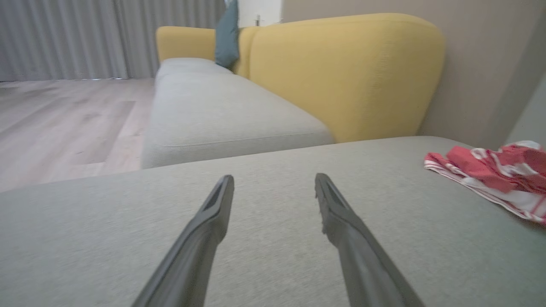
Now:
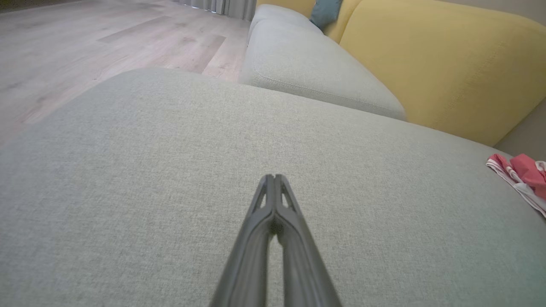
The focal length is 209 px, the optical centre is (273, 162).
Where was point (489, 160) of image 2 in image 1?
[426, 162]
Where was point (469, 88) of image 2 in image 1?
[375, 90]
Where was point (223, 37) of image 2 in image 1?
[133, 102]
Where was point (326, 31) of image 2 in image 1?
[234, 70]
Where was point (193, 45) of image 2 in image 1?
[98, 120]
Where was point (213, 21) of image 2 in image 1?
[119, 88]
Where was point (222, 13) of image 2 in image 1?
[129, 77]
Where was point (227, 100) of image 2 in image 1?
[84, 224]
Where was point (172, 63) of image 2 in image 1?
[73, 149]
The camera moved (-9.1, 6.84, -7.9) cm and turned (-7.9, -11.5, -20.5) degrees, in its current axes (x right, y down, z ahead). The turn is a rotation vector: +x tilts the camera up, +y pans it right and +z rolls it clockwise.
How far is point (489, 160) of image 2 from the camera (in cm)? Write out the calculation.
Same point in image 1: (426, 162)
Lens distortion: too large to triangulate
Depth by eye ≈ 39.7 cm
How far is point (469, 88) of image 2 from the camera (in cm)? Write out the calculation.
Same point in image 1: (375, 90)
Lens distortion: too large to triangulate
Depth by eye ≈ 57.2 cm
